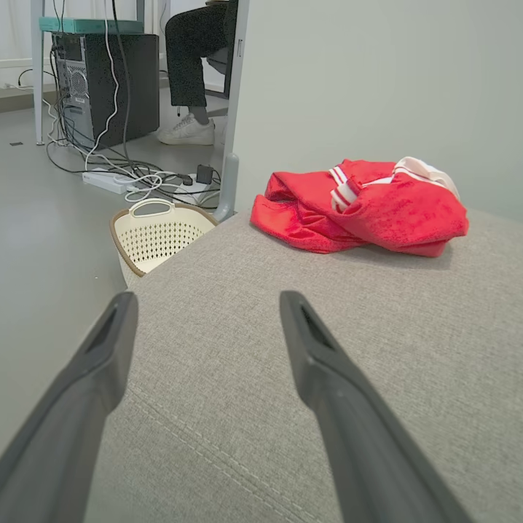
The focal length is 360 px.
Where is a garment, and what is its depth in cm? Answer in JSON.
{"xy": [387, 205], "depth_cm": 29.6}
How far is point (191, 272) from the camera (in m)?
0.320
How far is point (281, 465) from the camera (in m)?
0.186
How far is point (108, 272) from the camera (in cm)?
90.5
